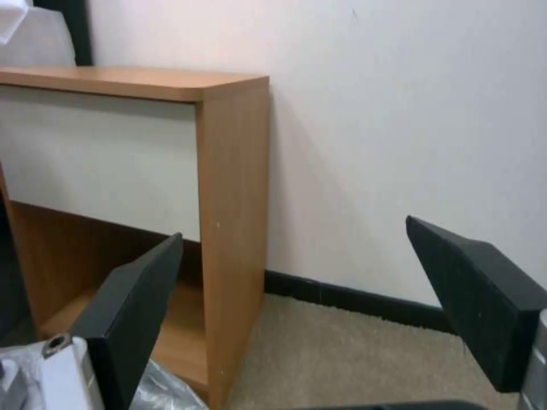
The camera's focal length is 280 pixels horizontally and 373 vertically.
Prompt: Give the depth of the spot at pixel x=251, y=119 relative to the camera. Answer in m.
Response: Roughly 0.528m.

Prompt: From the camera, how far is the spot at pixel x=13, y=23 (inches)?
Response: Close to 20.4in.

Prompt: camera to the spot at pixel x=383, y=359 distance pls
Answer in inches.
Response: Looks like 25.1in.

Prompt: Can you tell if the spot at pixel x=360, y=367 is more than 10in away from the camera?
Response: Yep.

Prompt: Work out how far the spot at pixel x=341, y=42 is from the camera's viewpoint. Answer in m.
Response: 0.584m, roughly.

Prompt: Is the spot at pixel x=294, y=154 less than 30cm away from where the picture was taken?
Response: Nope.

